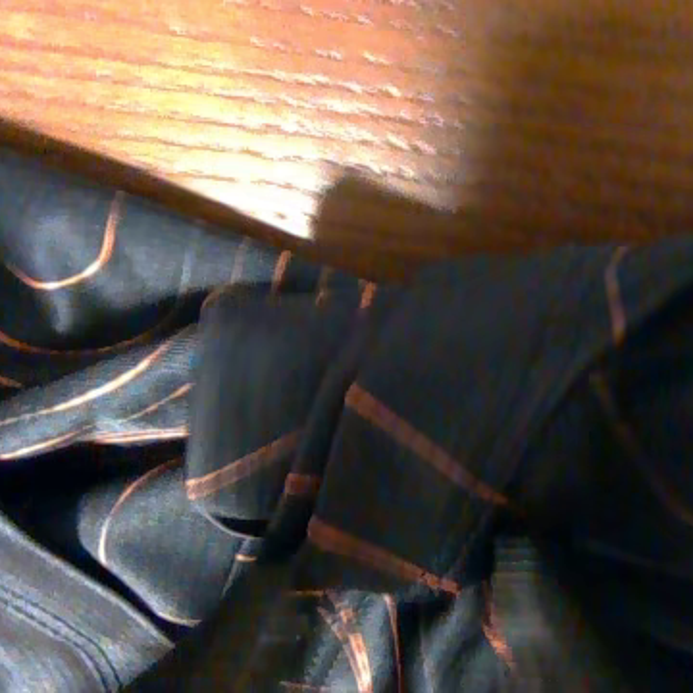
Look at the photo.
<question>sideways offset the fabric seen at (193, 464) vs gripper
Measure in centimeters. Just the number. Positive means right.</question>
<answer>-2.8</answer>
